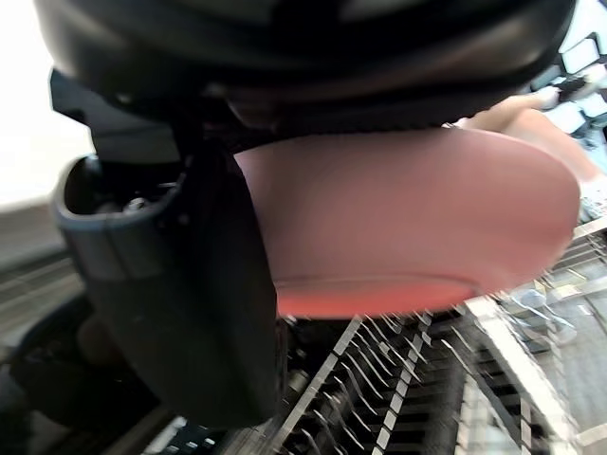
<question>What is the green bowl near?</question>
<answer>The bowl is pink, not green.</answer>
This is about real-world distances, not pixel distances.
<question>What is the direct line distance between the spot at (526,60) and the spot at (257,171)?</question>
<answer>60 millimetres</answer>
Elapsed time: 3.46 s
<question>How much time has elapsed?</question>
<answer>3.46 s</answer>
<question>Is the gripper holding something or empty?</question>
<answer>Holding something</answer>
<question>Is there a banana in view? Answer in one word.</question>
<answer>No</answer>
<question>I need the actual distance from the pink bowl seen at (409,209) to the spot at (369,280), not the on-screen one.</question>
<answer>23 millimetres</answer>
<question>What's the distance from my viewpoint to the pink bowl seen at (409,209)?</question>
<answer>81 millimetres</answer>
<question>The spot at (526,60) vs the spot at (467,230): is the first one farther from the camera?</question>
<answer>no</answer>
